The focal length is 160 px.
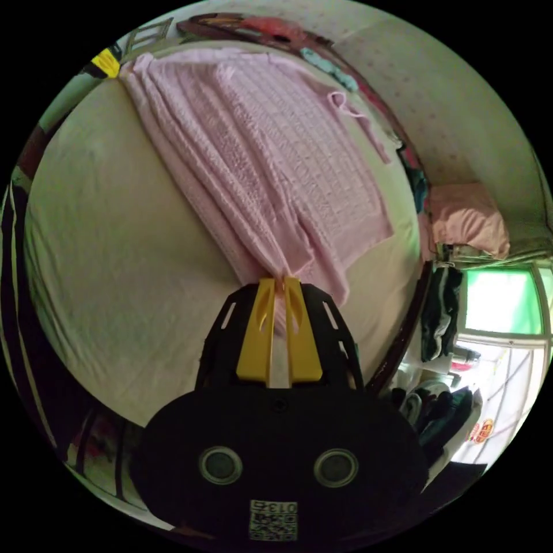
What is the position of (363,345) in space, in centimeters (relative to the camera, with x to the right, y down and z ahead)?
(17.0, 12.8, 28.0)

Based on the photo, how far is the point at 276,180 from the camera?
0.518 ft

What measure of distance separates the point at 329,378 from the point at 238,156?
20.2 cm

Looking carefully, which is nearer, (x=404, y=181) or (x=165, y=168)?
(x=165, y=168)

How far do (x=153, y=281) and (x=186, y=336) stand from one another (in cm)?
6.2

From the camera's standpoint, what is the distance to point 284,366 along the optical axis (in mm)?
192

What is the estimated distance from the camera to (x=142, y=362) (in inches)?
4.63

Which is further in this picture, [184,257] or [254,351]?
[184,257]

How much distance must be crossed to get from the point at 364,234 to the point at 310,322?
9.86 inches

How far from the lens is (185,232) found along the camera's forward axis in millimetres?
137

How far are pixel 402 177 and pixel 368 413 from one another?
0.710 meters

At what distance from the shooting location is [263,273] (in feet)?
0.533

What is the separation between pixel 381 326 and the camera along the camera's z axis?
12.34 inches

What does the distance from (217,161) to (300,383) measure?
7.37 inches

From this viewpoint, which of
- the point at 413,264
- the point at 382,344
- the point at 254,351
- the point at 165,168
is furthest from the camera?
the point at 413,264

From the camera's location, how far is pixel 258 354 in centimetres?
6.7

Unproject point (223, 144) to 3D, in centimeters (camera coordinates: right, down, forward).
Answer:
(-5.8, -14.5, 13.2)

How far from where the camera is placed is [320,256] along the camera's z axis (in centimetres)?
19.5

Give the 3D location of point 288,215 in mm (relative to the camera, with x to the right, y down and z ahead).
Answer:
(12, -72, 171)

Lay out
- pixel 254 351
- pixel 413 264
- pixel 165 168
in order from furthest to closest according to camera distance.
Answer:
pixel 413 264, pixel 165 168, pixel 254 351

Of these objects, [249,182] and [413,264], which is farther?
[413,264]

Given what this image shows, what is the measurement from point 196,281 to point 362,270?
255 mm

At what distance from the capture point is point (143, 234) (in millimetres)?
118
